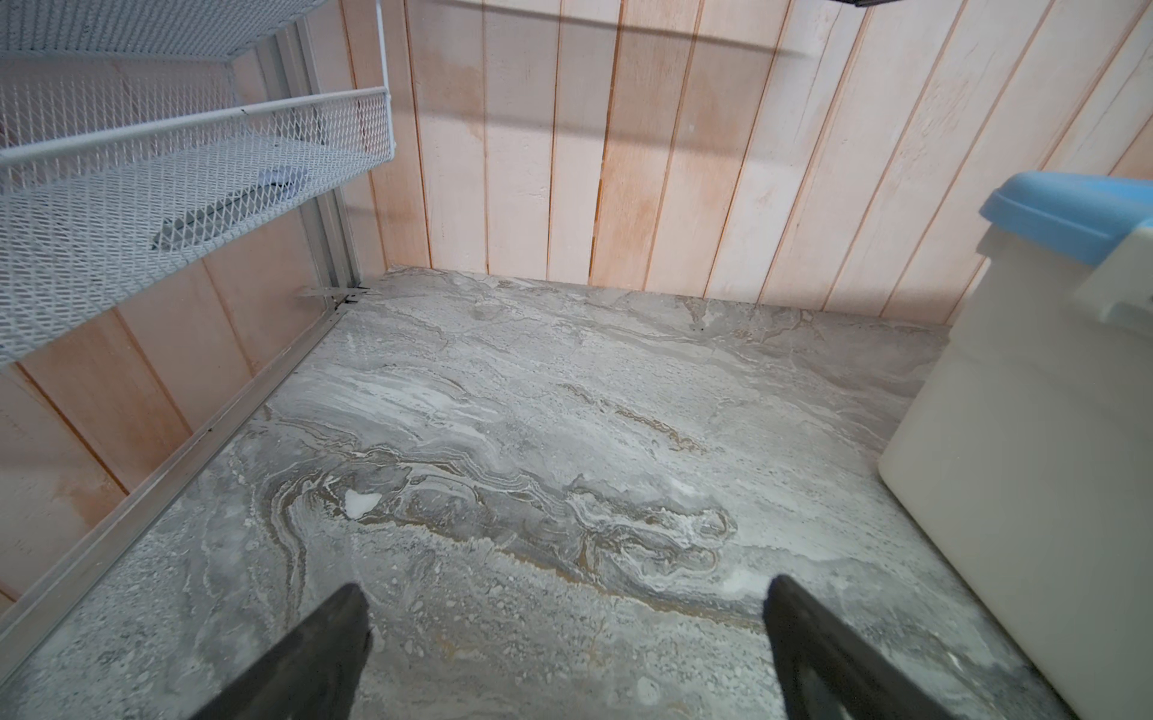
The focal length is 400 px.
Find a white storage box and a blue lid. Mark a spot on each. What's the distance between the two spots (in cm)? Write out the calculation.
White storage box: at (1018, 456), depth ≈ 20.5 cm
Blue lid: at (1042, 218), depth ≈ 17.9 cm
Offset in the image plane ≈ 10.6 cm
Depth offset = 20.5 − 17.9 = 2.6 cm
Straight-line distance = √(offset in the image plane² + depth offset²) = √(10.6² + 2.6²) = 10.9 cm
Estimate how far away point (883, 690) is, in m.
0.061
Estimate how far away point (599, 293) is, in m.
0.466
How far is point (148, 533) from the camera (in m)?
0.216
